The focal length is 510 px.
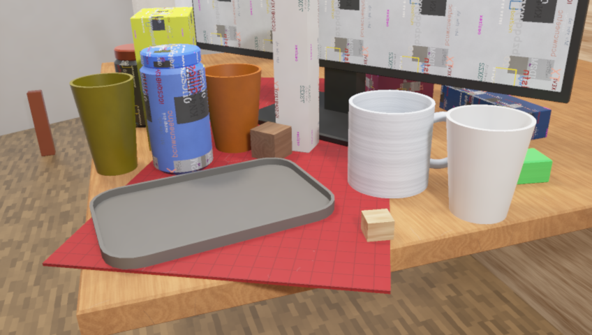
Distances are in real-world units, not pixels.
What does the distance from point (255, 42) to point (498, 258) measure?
102.5 cm

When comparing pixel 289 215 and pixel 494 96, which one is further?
pixel 494 96

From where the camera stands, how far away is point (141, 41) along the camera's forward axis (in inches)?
23.52

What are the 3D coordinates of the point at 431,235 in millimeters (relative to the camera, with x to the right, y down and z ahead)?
(120, 60, 456)

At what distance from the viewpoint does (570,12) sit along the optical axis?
0.516m

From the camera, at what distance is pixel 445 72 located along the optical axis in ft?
2.032

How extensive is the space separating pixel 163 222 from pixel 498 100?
1.566ft

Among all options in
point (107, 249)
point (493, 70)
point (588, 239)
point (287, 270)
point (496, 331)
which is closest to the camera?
point (287, 270)

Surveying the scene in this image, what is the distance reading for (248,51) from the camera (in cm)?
81.3

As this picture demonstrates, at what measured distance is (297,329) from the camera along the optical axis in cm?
129.7

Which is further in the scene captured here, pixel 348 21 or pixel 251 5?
pixel 251 5

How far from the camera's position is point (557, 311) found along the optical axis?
1.268 metres

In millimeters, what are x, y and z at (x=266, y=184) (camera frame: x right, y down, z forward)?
(-32, 18, 547)

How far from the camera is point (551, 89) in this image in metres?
0.551

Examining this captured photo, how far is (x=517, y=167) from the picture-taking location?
44.9cm

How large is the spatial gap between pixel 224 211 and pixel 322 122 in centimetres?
26.2

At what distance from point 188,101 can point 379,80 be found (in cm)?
36.2
